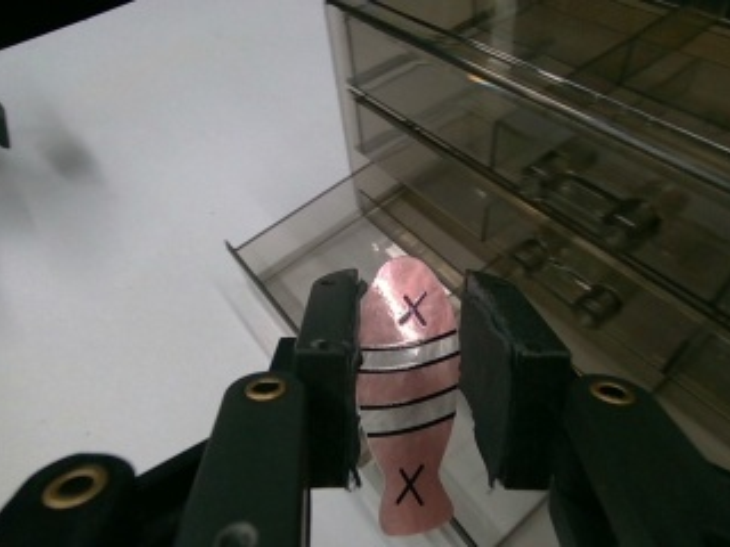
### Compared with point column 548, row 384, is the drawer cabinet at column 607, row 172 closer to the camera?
No.

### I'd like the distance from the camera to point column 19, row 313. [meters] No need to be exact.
About 0.24 m.

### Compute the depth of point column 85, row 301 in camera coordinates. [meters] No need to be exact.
About 0.24 m.

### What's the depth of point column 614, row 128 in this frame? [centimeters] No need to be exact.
About 12 cm.

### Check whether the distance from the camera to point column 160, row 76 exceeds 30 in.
No.

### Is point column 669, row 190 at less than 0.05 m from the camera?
No.

